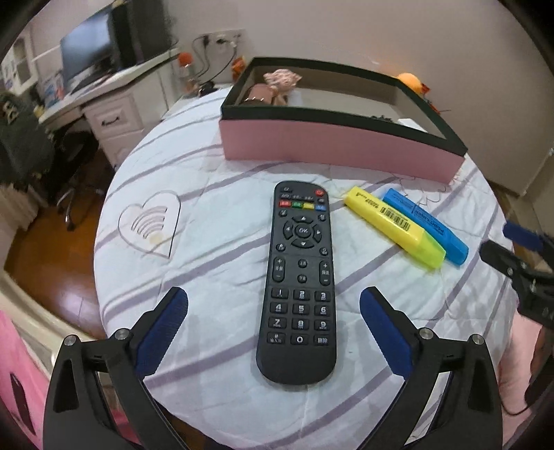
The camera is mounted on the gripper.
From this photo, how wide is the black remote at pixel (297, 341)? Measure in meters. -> 0.04
